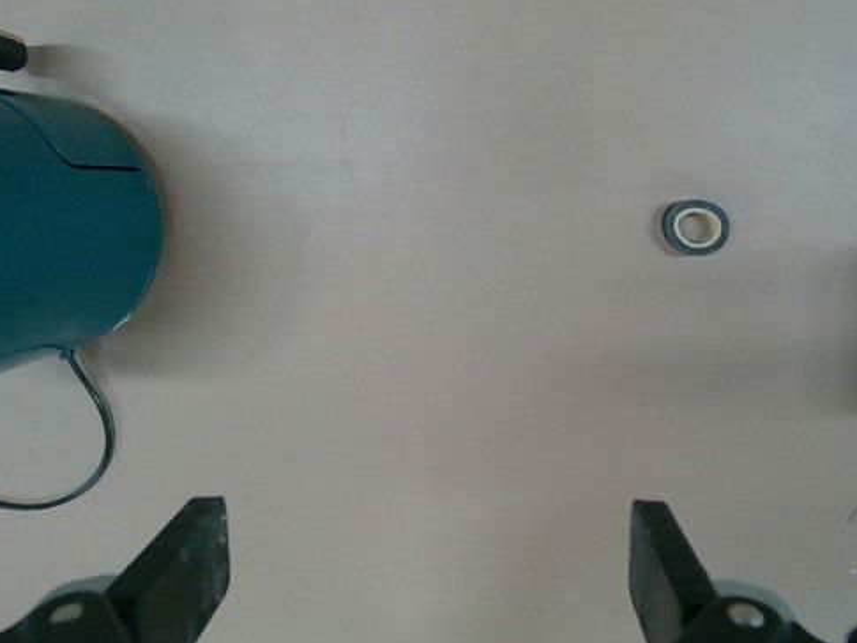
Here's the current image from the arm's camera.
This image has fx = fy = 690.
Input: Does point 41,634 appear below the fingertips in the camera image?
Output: Yes.
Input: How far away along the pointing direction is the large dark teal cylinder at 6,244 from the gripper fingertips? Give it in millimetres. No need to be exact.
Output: Looks like 270 millimeters.
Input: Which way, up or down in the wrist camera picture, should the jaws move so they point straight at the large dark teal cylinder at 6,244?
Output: The gripper should go up.
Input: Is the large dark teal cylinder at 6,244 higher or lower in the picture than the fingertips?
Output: In the picture, the large dark teal cylinder at 6,244 appears higher than the fingertips.
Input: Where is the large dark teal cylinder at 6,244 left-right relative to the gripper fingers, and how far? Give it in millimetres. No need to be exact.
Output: Maybe 284 millimeters to the left.
